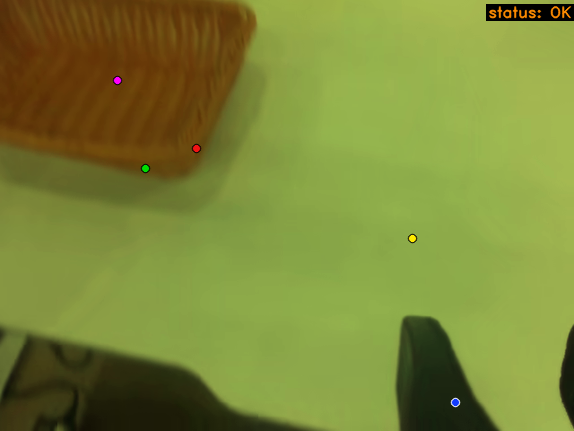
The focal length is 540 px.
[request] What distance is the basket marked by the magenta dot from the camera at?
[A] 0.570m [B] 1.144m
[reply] A
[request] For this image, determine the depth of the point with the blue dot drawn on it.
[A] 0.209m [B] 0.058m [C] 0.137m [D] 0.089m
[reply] D
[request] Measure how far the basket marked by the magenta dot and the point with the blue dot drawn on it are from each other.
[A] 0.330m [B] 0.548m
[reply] B
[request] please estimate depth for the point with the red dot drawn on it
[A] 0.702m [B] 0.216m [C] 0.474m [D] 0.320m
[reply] C
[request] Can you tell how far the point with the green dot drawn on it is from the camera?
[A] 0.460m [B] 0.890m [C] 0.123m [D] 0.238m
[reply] A
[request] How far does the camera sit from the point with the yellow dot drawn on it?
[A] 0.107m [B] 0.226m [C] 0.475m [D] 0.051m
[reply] C
